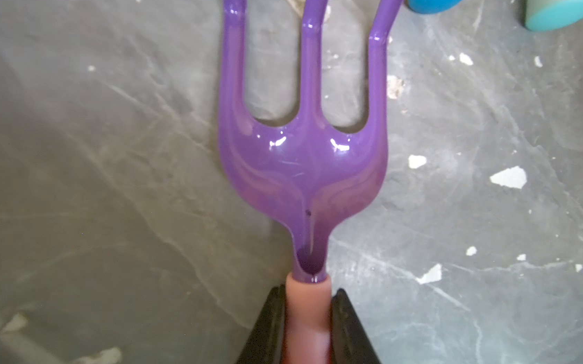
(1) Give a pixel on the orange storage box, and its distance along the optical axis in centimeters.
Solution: This image doesn't seem to have an orange storage box in it.
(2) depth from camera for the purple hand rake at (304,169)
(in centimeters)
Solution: The purple hand rake at (304,169) sits about 9.6 cm away.
